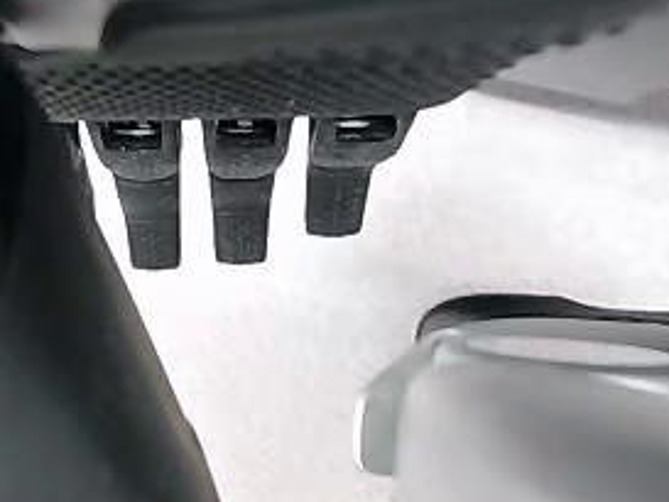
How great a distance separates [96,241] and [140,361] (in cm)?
1.3

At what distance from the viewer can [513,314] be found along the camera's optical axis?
1.840ft

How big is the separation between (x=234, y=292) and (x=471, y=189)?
0.181 metres

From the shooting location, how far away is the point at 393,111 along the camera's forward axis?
9.4 centimetres

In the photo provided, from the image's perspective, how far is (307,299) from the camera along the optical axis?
22.20 inches

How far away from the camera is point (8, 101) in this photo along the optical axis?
59mm

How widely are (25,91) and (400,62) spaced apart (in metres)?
0.034

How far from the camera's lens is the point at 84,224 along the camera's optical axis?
6.7 cm

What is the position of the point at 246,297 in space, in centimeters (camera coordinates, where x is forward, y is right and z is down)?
(56.5, -6.6, 3.5)

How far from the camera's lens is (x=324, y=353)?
22.19 inches

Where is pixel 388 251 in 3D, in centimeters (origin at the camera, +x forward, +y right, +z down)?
(56.2, 3.7, 0.1)

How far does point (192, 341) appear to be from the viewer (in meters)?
0.566

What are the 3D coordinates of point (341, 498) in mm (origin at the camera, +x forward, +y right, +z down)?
(564, 7, 189)

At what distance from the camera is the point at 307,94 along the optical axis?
0.278ft

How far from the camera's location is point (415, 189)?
0.562 m
